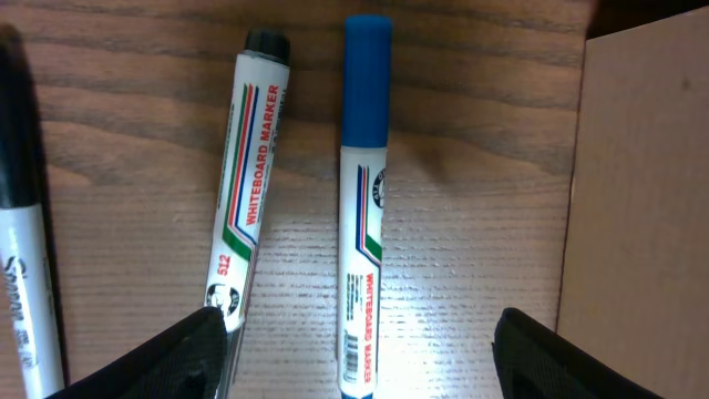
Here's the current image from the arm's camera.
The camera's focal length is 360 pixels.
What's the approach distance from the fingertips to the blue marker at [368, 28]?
Approx. 4.6 centimetres.

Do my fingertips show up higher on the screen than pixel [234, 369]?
Yes.

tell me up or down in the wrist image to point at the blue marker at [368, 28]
Up.

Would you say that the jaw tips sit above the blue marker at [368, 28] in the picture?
No.

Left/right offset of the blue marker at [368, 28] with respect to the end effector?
0.4 centimetres right.

